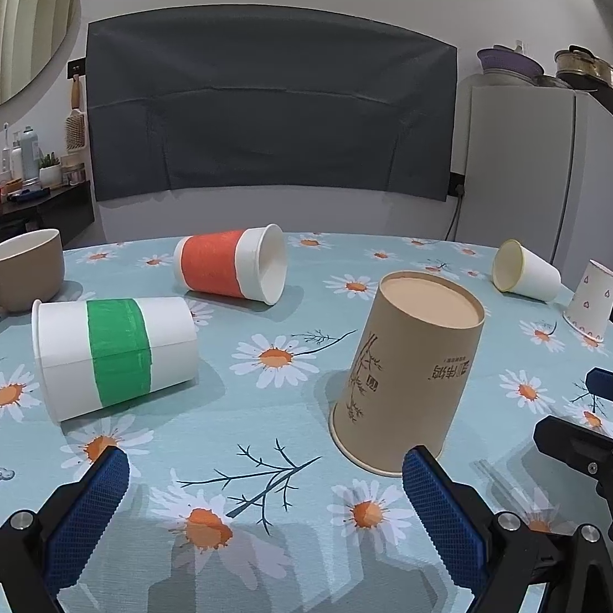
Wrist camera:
Question: Which way do you tap the brown mug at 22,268, left or right in this view, to close the gap between it and the orange-banded cup at 235,263?
Answer: Right.

Question: Would sliding the brown paper cup at 410,369 rightward in the image start closing the horizontal gap to the brown mug?
Answer: No.

Question: For a narrow frame that holds only half the photo, left or right, which half should go in so the brown paper cup at 410,369 is excluded?
Answer: Left.

Question: In a y-up frame laid over the photo, is the y component of the offset vector from the orange-banded cup at 235,263 toward the brown paper cup at 410,369 positive or negative?
Answer: Negative.

